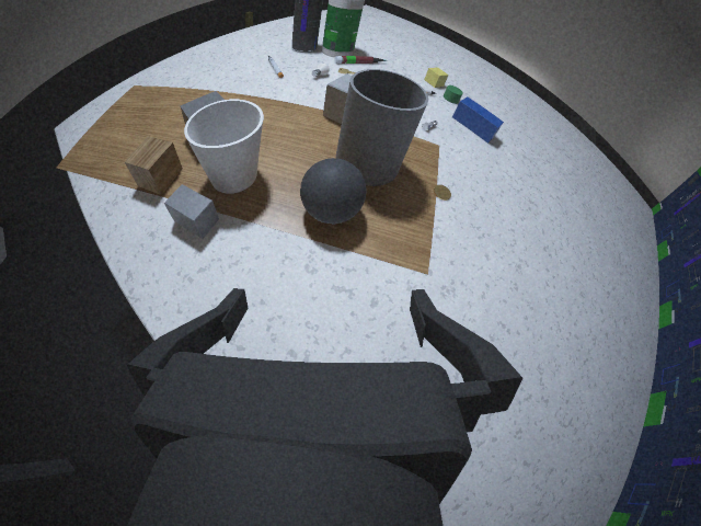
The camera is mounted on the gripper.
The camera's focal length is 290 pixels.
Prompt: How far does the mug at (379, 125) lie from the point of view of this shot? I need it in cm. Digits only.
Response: 26.3

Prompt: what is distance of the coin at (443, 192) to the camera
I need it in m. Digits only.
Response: 0.360

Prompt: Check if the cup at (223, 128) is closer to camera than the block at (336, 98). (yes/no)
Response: Yes.

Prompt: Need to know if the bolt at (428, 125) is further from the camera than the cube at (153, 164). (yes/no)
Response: Yes.

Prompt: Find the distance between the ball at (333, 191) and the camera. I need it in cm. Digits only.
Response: 25.8

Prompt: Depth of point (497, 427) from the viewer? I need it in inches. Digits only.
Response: 9.5

